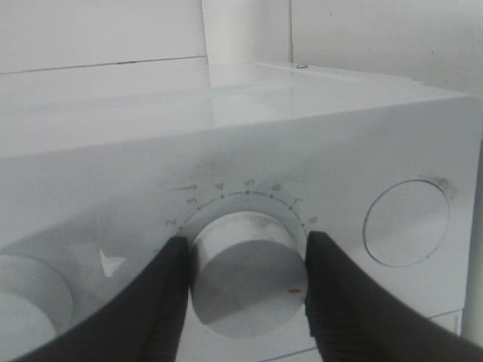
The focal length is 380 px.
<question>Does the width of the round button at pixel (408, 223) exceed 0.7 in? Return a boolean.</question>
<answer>True</answer>
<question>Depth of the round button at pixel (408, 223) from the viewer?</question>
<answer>5.5 in.</answer>
